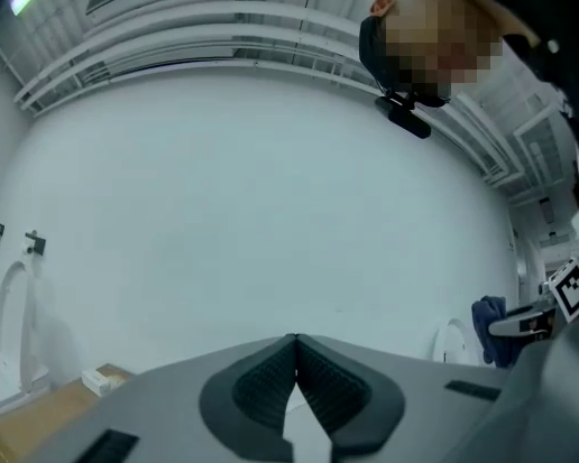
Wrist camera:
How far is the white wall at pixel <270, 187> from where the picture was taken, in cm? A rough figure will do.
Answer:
That's 73cm.
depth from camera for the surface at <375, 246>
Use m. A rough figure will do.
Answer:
Roughly 0.73m.
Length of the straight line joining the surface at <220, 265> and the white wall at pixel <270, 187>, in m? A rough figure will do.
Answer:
About 0.39m, straight-line.
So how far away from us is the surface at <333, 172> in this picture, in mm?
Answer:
It's about 825mm away.
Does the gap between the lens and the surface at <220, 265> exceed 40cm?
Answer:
Yes.
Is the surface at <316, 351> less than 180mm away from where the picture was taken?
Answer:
Yes.
